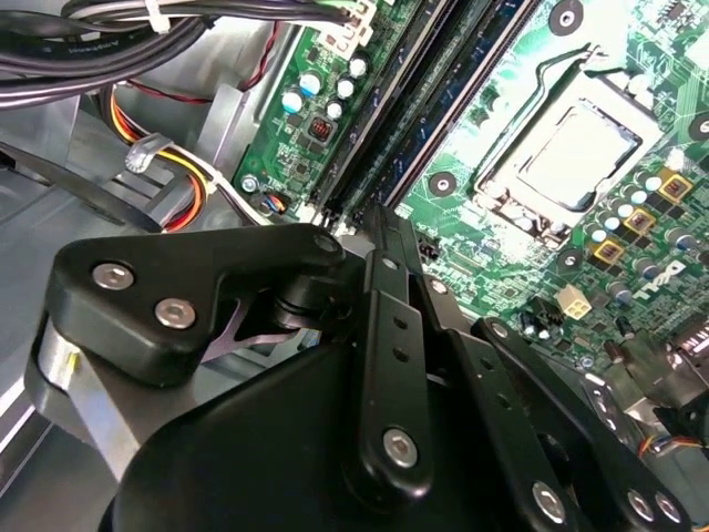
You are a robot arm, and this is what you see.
Between the spot at pixel (428, 182) and the processor socket near (571, 155), what's the distance (cm)? Leave out the unit.
Answer:
5.9
Between the spot at pixel (197, 238) and the spot at pixel (284, 323), what's the distance (cm)? Leave out the unit.
Answer:
3.1
Between the spot at pixel (451, 67) and the spot at pixel (387, 210), what's the distance (cm)? Leave out the unit.
Answer:
5.9
